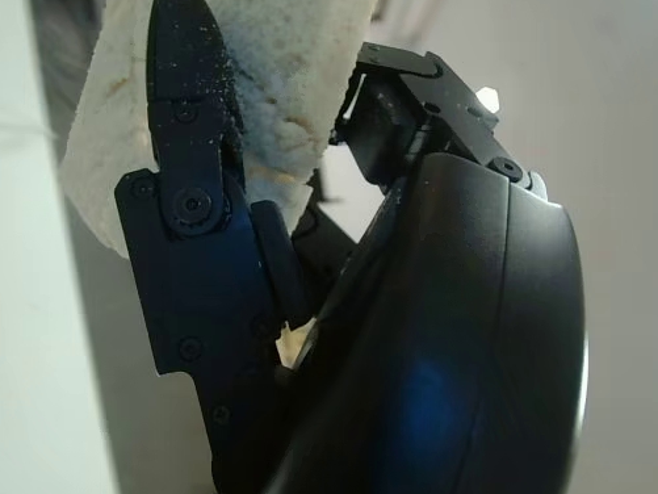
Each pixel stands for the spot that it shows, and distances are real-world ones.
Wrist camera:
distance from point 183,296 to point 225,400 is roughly 2 centimetres
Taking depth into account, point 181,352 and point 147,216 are 3 centimetres apart.
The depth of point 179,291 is 7 centimetres.
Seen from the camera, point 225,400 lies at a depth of 7 centimetres.
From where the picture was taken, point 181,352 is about 7 centimetres away.
